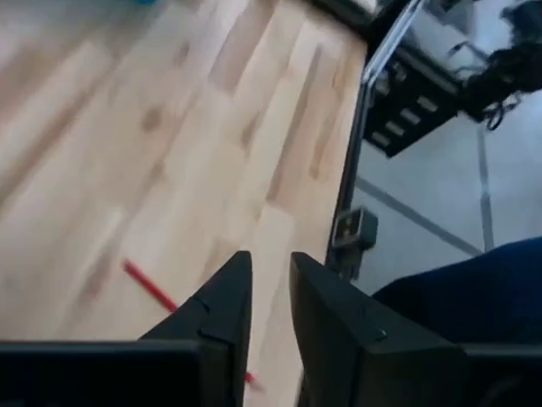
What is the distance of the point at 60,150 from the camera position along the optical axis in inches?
13.26

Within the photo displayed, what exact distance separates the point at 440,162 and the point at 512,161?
2.933 feet

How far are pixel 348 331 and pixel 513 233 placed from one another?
284.1 cm

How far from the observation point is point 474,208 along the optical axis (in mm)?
2350

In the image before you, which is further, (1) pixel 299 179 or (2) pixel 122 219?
(1) pixel 299 179

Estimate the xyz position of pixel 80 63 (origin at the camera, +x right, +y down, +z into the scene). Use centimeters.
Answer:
(-21.0, -15.4, 38.6)

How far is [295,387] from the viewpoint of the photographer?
14.15 inches

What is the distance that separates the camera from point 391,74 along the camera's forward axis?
2.389 ft

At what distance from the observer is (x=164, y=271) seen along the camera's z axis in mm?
341

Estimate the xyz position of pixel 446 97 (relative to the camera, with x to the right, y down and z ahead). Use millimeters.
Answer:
(340, -206, 738)

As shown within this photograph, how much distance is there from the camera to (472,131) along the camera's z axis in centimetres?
275.9

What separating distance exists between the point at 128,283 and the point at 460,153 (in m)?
2.659

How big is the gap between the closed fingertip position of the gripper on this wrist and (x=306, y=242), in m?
0.333

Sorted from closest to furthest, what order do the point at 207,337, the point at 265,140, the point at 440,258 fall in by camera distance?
the point at 207,337
the point at 265,140
the point at 440,258

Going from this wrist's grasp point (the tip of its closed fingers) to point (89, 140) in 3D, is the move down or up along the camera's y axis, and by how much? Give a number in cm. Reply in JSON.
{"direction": "up", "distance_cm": 8.4}

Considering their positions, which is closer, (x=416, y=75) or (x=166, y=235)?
(x=166, y=235)

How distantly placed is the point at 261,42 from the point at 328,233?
306 mm

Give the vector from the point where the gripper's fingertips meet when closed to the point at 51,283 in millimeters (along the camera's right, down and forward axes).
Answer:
(-185, 46, 179)

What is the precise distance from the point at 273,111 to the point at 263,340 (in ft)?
0.981

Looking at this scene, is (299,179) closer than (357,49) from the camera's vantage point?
Yes

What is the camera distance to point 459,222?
221.0 centimetres

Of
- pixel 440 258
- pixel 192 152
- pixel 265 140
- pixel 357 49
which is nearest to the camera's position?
pixel 192 152

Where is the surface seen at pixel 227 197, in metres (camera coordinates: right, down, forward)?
(-0.050, -0.007, 0.411)

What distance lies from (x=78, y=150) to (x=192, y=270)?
16.3cm

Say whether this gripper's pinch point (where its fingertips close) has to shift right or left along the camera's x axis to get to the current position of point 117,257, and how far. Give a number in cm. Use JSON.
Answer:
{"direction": "left", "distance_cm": 14.2}

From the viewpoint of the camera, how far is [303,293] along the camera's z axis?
0.293 ft

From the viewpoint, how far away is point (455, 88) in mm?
749
